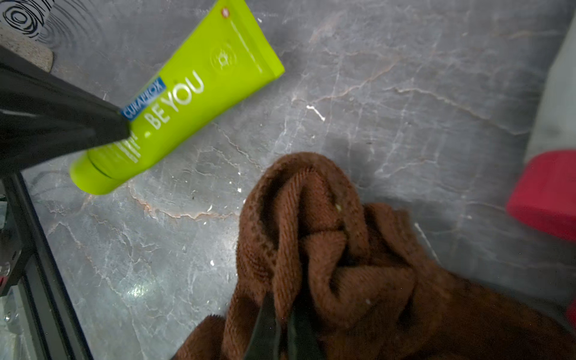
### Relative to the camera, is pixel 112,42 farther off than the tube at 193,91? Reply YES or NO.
YES

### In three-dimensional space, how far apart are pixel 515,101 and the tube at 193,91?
The distance separating pixel 515,101 and the tube at 193,91 is roughly 15.6 centimeters.

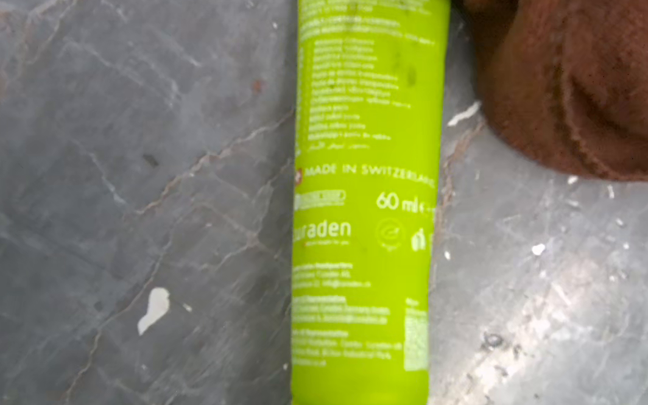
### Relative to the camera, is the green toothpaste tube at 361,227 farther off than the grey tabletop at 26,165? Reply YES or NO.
NO

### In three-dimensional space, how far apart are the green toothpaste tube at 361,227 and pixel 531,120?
The distance separating the green toothpaste tube at 361,227 and pixel 531,120 is roughly 5.8 centimeters.

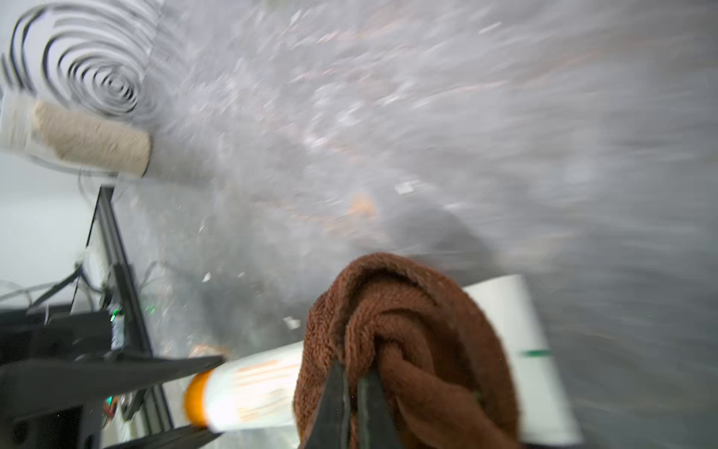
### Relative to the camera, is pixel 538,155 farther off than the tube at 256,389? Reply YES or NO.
NO

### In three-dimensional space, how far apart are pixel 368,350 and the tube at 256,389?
The distance separating pixel 368,350 and the tube at 256,389 is roughly 7.3 centimeters.

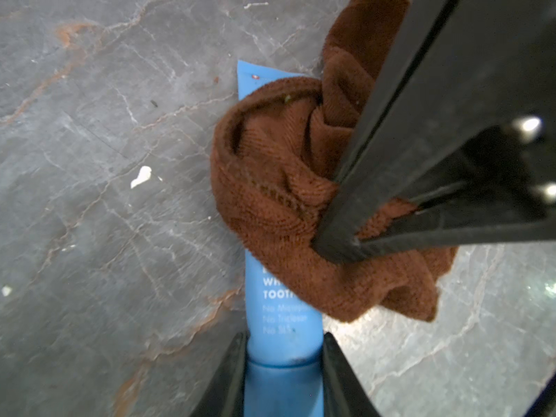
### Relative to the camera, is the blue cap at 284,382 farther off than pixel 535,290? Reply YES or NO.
NO

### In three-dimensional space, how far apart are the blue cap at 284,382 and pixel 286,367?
The distance separating the blue cap at 284,382 and pixel 286,367 is roughly 0.4 centimeters.

